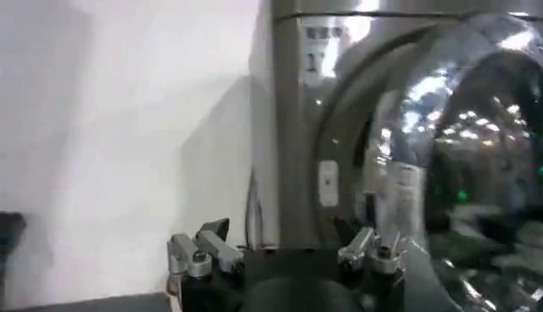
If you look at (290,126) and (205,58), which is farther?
(205,58)

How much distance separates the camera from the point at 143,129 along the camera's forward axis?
3.863 feet

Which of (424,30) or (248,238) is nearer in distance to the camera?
(424,30)

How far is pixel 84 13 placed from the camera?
45.01 inches

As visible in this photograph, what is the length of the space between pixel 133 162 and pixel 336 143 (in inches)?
37.58

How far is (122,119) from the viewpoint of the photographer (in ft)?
3.81

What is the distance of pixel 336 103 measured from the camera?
1.665 feet

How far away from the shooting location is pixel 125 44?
116.9 cm

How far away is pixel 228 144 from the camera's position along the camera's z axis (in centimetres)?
124.6

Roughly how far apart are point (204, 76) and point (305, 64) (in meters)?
0.83

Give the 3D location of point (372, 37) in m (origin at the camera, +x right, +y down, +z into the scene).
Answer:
(0.187, -0.216, 0.508)

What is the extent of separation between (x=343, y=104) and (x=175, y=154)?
0.88 meters

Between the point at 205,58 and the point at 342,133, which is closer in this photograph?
the point at 342,133

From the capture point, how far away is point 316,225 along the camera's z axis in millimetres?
508

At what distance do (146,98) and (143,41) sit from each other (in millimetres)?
243

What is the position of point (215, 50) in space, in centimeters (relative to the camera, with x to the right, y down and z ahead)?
(-23.8, -47.0, 123.9)

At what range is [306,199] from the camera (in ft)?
1.67

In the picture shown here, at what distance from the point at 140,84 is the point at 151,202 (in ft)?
1.64

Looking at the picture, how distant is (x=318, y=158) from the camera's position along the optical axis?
1.668 ft

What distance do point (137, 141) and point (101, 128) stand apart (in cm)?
15.0

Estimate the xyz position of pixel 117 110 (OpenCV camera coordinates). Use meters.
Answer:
(-0.633, -0.190, 1.159)
